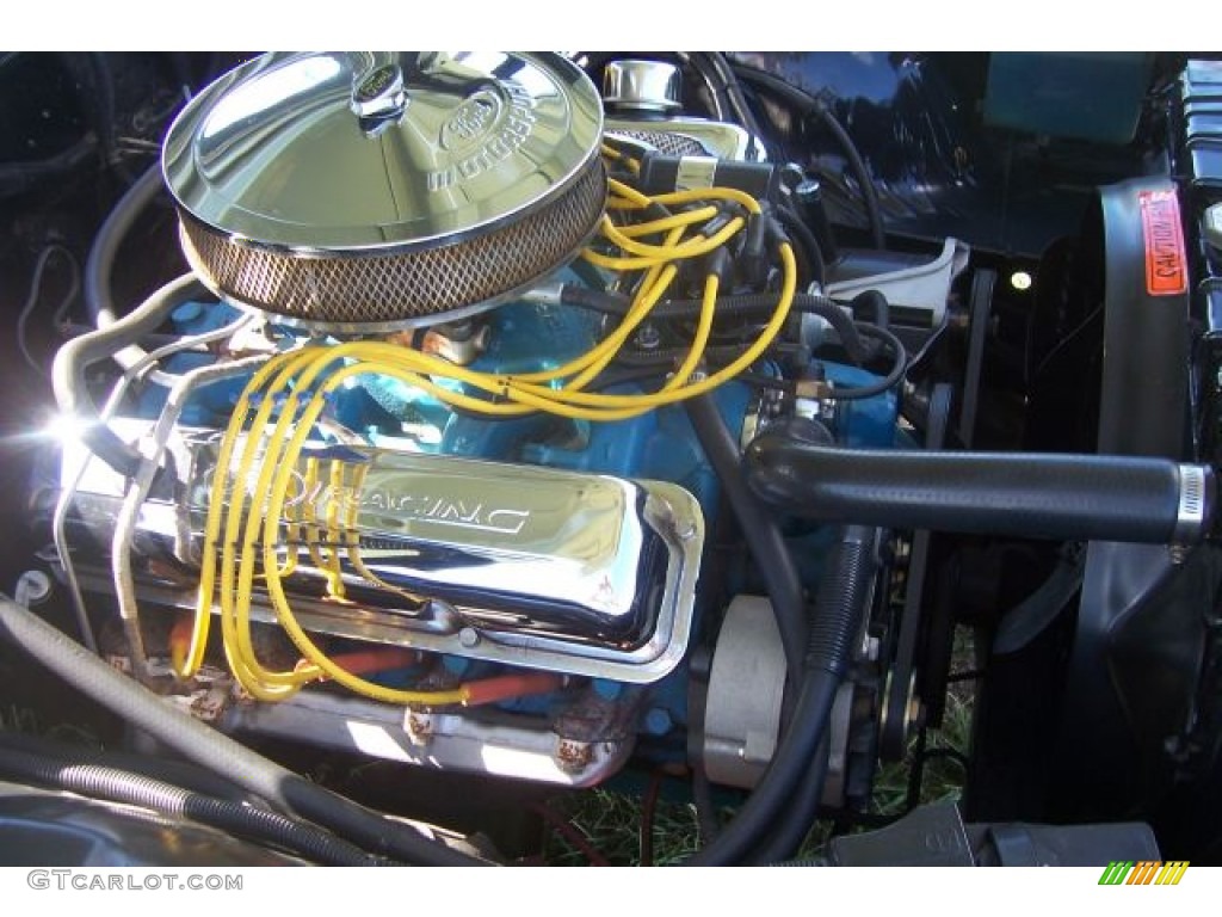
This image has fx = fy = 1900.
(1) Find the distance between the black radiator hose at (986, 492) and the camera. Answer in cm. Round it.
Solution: The black radiator hose at (986, 492) sits about 137 cm away.
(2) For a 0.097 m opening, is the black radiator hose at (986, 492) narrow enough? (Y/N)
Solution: Y.
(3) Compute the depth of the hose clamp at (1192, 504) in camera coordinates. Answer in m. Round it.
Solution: I'd say 1.35 m.
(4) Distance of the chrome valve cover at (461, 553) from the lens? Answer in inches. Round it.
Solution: About 57 in from the camera.
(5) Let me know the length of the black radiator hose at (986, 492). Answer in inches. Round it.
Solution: 13 in end to end.
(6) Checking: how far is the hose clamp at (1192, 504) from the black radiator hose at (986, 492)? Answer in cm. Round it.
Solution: Best guess: 14 cm.
